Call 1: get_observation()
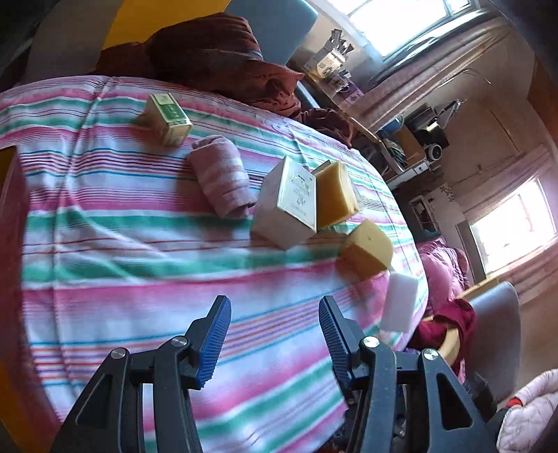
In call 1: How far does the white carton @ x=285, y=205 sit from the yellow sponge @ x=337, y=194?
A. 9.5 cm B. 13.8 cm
A.
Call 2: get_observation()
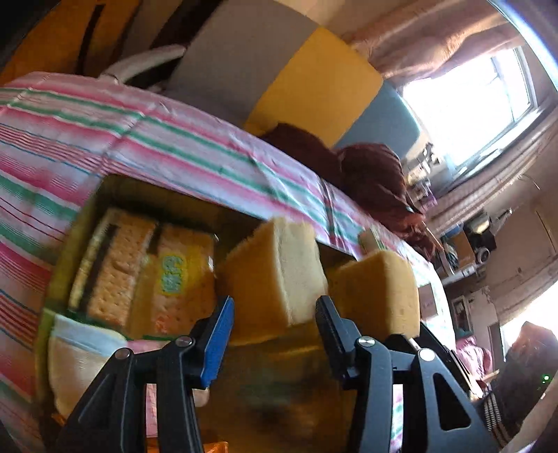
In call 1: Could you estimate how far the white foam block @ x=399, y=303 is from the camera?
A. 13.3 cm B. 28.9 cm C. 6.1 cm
B.
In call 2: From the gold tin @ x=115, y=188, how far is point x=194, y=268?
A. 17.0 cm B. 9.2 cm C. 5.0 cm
B.
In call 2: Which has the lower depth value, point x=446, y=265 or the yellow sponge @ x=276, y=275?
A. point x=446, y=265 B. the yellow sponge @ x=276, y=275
B.
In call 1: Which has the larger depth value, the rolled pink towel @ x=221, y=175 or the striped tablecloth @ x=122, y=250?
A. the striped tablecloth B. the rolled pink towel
B.
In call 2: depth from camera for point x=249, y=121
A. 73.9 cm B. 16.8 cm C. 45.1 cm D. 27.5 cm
A.
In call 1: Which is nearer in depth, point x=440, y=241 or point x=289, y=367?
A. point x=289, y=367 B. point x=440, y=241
A.
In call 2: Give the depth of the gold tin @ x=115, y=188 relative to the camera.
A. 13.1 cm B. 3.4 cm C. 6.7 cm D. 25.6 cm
A.
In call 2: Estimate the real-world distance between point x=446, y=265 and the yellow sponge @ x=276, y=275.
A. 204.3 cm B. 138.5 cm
A.
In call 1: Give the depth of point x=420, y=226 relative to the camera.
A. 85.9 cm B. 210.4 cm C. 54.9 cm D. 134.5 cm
B.
